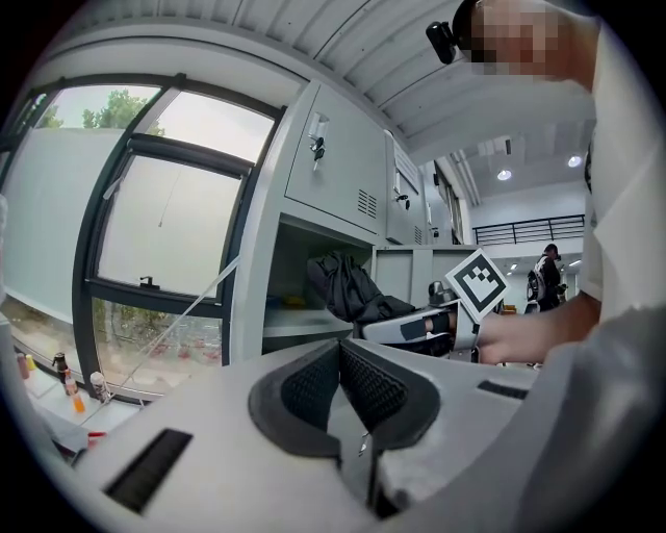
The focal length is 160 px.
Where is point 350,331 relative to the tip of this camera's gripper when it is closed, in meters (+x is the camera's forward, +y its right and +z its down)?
(0.317, 0.035, 0.138)

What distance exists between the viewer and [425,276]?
318 millimetres

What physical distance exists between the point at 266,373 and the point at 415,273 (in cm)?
34.3

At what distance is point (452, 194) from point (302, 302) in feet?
20.453

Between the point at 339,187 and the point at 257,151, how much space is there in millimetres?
971

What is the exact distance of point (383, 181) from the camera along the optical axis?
1.410ft

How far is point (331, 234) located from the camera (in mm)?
333

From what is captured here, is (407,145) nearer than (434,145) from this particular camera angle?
No

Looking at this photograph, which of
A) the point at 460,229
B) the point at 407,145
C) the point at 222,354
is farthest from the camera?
the point at 460,229

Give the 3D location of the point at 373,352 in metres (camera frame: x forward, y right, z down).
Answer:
(0.084, 0.022, 0.052)

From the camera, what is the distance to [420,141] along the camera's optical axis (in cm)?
125.1

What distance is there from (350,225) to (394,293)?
0.189m

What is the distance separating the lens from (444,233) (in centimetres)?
78.7

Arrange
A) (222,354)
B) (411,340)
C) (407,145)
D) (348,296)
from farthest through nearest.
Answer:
(407,145) → (222,354) → (348,296) → (411,340)

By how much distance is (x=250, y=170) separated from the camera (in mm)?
811

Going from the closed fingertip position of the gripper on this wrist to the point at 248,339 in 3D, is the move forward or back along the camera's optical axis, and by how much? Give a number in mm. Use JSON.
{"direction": "forward", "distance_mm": 97}

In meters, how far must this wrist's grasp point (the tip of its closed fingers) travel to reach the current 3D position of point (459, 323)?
0.128

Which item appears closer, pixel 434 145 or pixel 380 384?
pixel 380 384

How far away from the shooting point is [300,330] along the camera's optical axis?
12.47 inches

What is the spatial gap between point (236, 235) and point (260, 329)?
0.744 m

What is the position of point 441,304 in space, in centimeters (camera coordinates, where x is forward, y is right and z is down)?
(15.4, 11.9, 4.5)

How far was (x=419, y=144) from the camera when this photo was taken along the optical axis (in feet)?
4.139

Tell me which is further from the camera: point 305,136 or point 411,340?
point 305,136

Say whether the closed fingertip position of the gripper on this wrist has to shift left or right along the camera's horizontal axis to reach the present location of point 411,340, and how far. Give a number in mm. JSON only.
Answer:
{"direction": "right", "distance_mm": 77}

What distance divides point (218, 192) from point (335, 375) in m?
1.051

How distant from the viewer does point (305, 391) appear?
6.8 cm

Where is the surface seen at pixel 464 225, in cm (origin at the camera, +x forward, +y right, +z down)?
(460.5, 462.1, -140.7)
